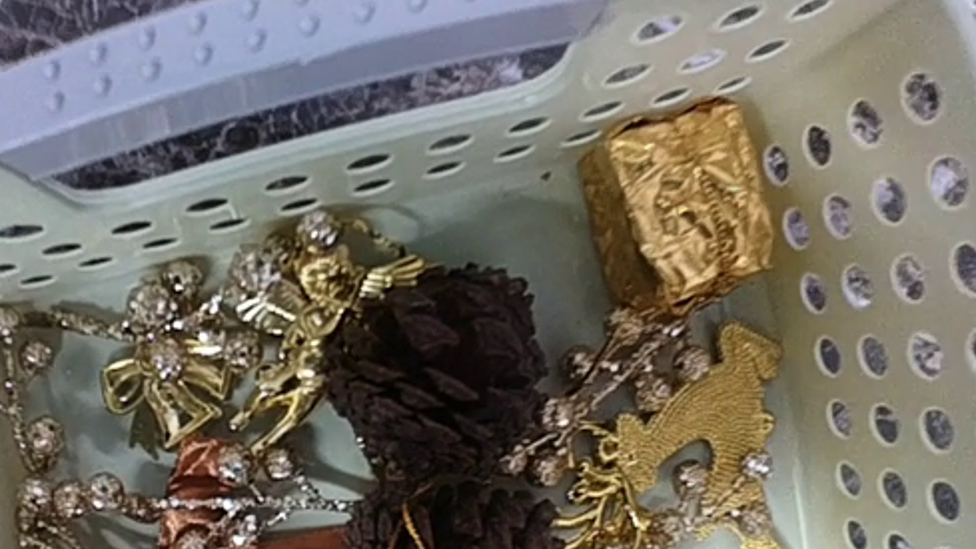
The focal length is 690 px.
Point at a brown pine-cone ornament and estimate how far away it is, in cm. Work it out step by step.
Pixel: (438, 366)
Edge pixels: (327, 389), (545, 363)
Apparent size = √((545 − 327)² + (389 − 363)²) = 220 px
Actual size ≈ 4.1 cm
Depth = focal length × actual size ÷ apparent size = 690 × 4.1 ÷ 220 = 12.9 cm
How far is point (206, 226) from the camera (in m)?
0.131
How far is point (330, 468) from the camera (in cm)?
14.9
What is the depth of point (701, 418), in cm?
14.3
